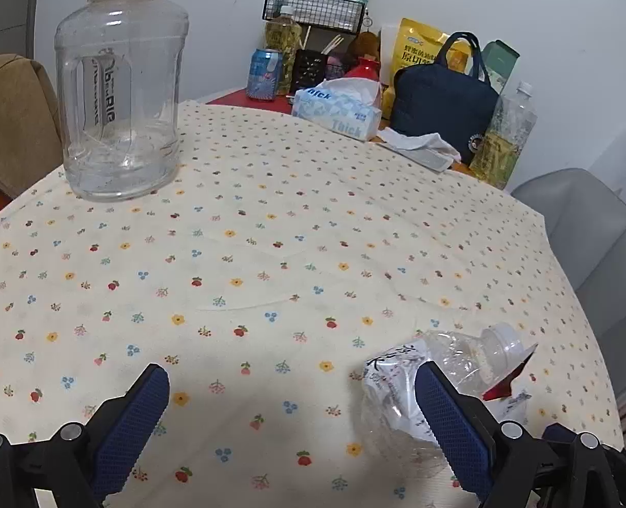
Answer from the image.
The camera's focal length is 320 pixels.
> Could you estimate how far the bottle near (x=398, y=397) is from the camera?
about 14.0 centimeters
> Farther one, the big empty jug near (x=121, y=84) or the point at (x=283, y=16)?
the point at (x=283, y=16)
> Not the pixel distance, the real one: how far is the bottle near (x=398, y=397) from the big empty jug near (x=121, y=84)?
about 28.5 centimeters
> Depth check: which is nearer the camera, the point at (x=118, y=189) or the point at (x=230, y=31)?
the point at (x=118, y=189)
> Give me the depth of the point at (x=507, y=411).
about 14.4 centimeters
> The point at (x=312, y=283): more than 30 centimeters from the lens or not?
no
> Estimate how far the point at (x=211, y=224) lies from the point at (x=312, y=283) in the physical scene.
about 9.5 centimeters
